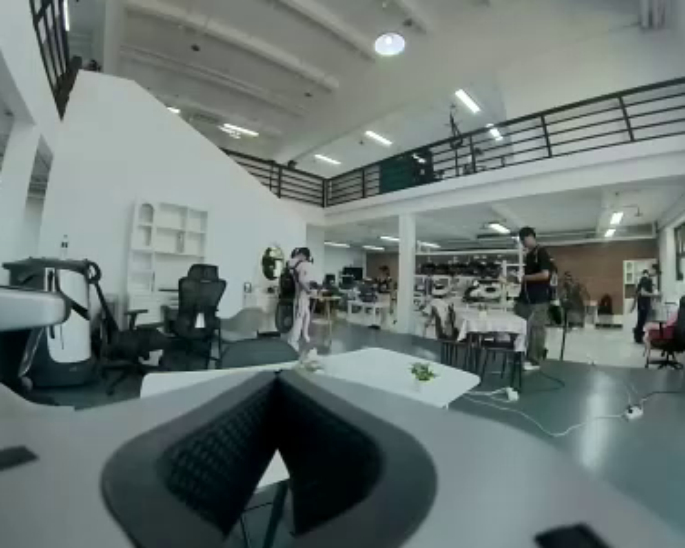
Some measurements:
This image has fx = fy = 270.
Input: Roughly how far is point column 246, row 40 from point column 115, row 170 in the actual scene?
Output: About 4.39 m, straight-line.
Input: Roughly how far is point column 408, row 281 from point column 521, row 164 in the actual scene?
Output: About 2.89 m, straight-line.
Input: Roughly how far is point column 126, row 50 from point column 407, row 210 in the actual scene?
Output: About 7.33 m, straight-line.
